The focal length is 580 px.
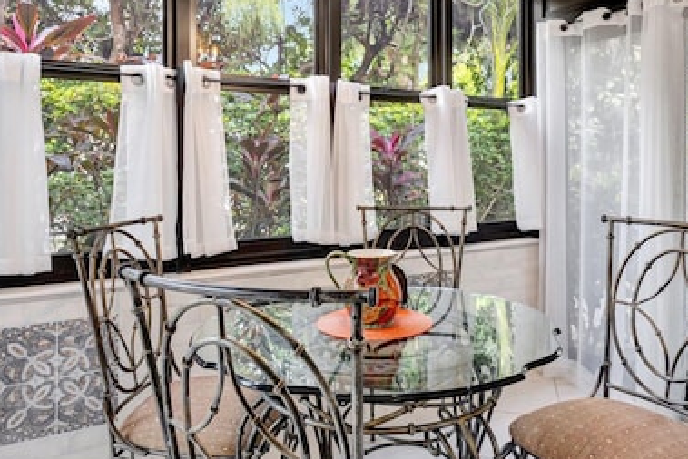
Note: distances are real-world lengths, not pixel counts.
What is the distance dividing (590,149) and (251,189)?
180cm

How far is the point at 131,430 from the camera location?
1794 millimetres

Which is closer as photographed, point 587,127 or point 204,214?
point 204,214

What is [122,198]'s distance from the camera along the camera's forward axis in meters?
2.30

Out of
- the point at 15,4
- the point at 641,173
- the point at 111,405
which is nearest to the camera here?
the point at 111,405

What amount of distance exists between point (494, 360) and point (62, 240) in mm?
1715

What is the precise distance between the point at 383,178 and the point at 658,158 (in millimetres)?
1320

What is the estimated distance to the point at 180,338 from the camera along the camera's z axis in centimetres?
242

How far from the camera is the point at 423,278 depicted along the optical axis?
9.76ft

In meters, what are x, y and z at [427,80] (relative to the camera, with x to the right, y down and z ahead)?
(0.46, -0.83, 3.13)

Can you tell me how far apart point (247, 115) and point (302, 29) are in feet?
1.63

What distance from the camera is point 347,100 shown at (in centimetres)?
269

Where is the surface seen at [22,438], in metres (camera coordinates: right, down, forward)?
(-1.13, 0.72, 2.17)

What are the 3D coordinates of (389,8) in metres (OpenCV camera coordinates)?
(0.24, -1.18, 3.00)

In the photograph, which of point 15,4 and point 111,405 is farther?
point 15,4

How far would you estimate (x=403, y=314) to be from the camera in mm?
1795

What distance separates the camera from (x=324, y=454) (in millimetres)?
1537

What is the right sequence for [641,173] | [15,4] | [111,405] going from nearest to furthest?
1. [111,405]
2. [15,4]
3. [641,173]

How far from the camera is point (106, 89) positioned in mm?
2335

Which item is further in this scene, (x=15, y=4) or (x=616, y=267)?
(x=616, y=267)

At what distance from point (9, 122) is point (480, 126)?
2.37 metres

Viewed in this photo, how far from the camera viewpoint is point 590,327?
3160 mm

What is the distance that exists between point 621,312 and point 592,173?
73 centimetres
